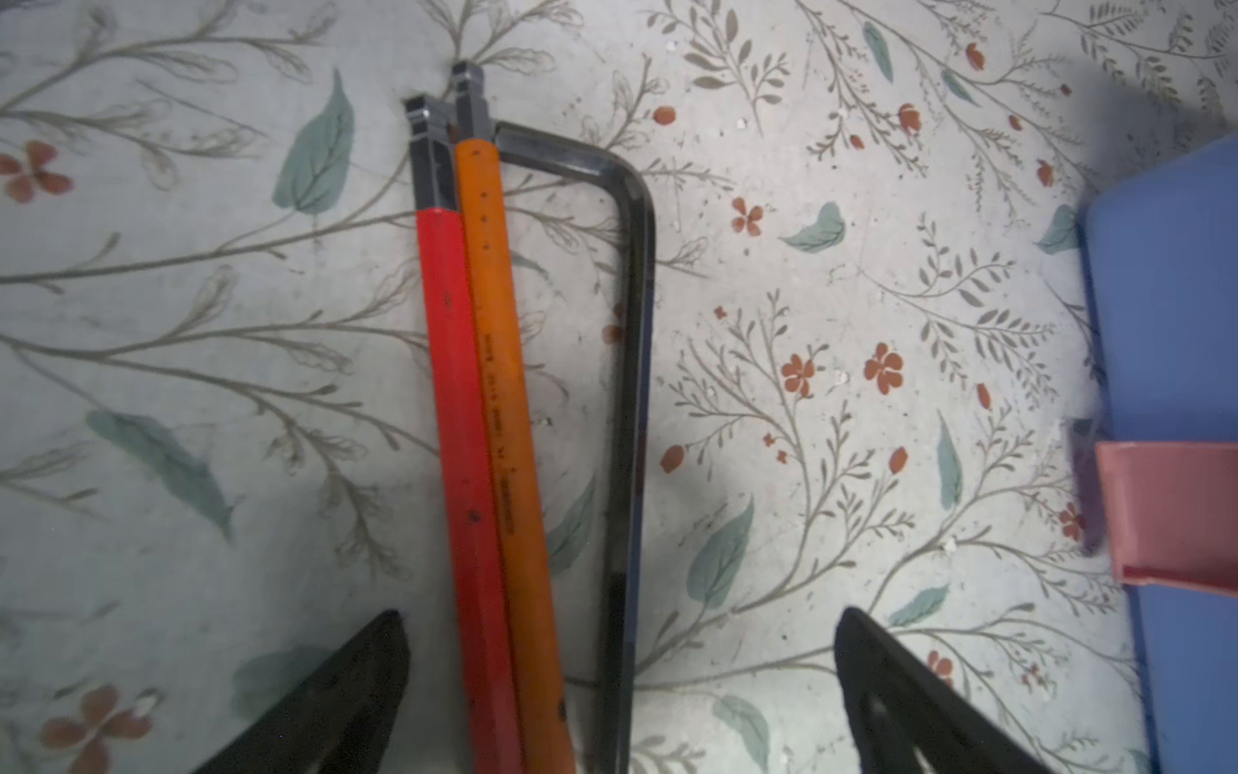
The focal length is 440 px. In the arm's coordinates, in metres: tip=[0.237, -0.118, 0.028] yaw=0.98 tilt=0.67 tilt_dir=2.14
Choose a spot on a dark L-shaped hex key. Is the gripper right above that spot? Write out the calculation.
Dark L-shaped hex key: pixel (634, 375)
Where the gripper would land: (593, 609)
Offset right in the image ~ 0.010 m
Offset up in the image ~ 0.057 m
Image right, in the arm's axes = (cos(yaw), sin(yaw)) = (cos(0.98), sin(0.98)) = (0.557, 0.830)
Image up, in the arm's axes = (-sin(yaw), cos(yaw)) = (-0.830, 0.557)
Move = offset right * image right + offset up * image up = 0.010 * (0.557, 0.830) + 0.057 * (-0.830, 0.557) = (-0.042, 0.040) m
Goal = tip + move = (0.237, -0.118) + (-0.042, 0.040) = (0.195, -0.078) m
Distance to move = sqrt((-0.042)**2 + 0.040**2) = 0.058 m
Lined up (within 0.02 m)? 0.058 >= 0.02, so no
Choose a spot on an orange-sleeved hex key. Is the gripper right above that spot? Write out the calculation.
Orange-sleeved hex key: pixel (503, 375)
Where the gripper would land: (593, 609)
Offset right in the image ~ -0.025 m
Offset up in the image ~ 0.055 m
Image right, in the arm's axes = (cos(yaw), sin(yaw)) = (cos(0.98), sin(0.98)) = (0.557, 0.830)
Image up, in the arm's axes = (-sin(yaw), cos(yaw)) = (-0.830, 0.557)
Move = offset right * image right + offset up * image up = -0.025 * (0.557, 0.830) + 0.055 * (-0.830, 0.557) = (-0.060, 0.010) m
Goal = tip + move = (0.237, -0.118) + (-0.060, 0.010) = (0.177, -0.108) m
Distance to move = sqrt((-0.060)**2 + 0.010**2) = 0.061 m
Lined up (within 0.02 m)? 0.061 >= 0.02, so no
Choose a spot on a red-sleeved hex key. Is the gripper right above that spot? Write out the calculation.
Red-sleeved hex key: pixel (455, 402)
Where the gripper would land: (593, 609)
Offset right in the image ~ -0.035 m
Offset up in the image ~ 0.048 m
Image right, in the arm's axes = (cos(yaw), sin(yaw)) = (cos(0.98), sin(0.98)) = (0.557, 0.830)
Image up, in the arm's axes = (-sin(yaw), cos(yaw)) = (-0.830, 0.557)
Move = offset right * image right + offset up * image up = -0.035 * (0.557, 0.830) + 0.048 * (-0.830, 0.557) = (-0.059, -0.002) m
Goal = tip + move = (0.237, -0.118) + (-0.059, -0.002) = (0.178, -0.120) m
Distance to move = sqrt((-0.059)**2 + (-0.002)**2) = 0.059 m
Lined up (within 0.02 m)? 0.059 >= 0.02, so no
